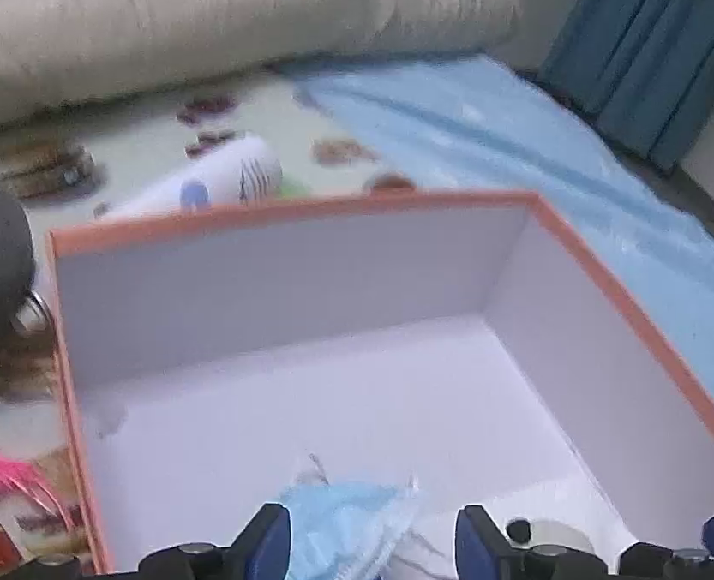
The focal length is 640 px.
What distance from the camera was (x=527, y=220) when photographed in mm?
419

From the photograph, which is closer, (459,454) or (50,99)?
(459,454)

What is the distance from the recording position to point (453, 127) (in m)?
0.68

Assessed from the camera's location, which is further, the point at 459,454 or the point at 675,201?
the point at 675,201

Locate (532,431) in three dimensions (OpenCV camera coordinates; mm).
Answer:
(117, 93, 410)

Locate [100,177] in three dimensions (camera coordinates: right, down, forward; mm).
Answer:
(-207, -95, 490)

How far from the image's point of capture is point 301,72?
0.69 metres

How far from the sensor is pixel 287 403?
1.258ft

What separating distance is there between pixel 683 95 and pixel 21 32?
2.06 m

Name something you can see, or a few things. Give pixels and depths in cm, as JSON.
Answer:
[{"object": "grey duvet", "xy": [205, 5], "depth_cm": 53.7}, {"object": "pink-rimmed box", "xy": [291, 219], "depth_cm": 34.0}, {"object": "blue sheet", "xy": [548, 151], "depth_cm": 72.4}, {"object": "blue face mask", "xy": [351, 545], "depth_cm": 25.2}]

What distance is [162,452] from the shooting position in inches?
13.34

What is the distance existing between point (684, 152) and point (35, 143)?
7.021 ft

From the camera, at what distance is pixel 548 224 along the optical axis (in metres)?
0.40

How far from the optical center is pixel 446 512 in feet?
1.15

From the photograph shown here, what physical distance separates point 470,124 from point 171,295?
0.46 m

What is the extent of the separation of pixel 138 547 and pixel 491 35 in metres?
0.85

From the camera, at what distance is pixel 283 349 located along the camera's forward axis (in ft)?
1.35

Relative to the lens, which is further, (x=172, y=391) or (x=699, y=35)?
(x=699, y=35)
